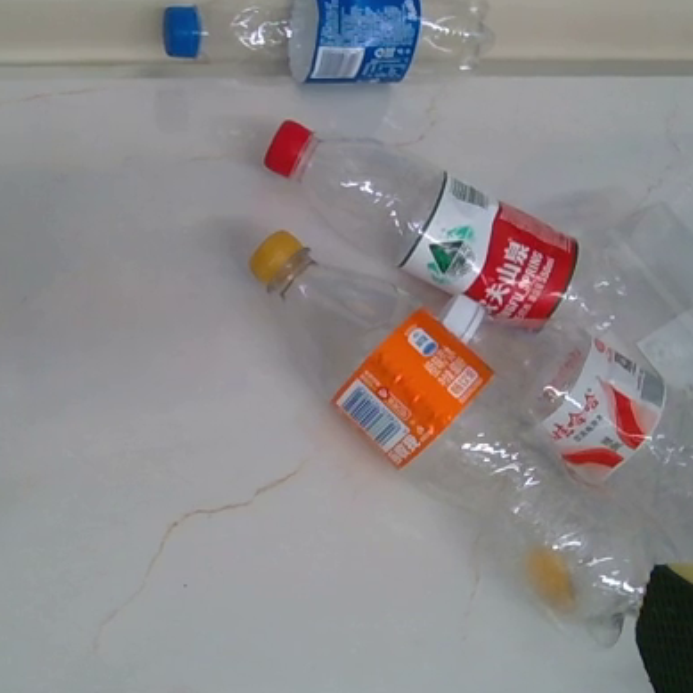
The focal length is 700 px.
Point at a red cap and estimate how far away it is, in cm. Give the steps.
Pixel: (282, 159)
Edges: (275, 170), (300, 124)
Size in pixels = sqrt((300 - 275)**2 + (170 - 124)**2) = 52 px
Real size ~ 3.0 cm
Distance from the camera = focal length * real size / size in pixels = 700 * 3.0 / 52 = 40.4 cm
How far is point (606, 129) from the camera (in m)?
0.556
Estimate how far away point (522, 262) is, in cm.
40.2
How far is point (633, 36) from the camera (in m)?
0.608
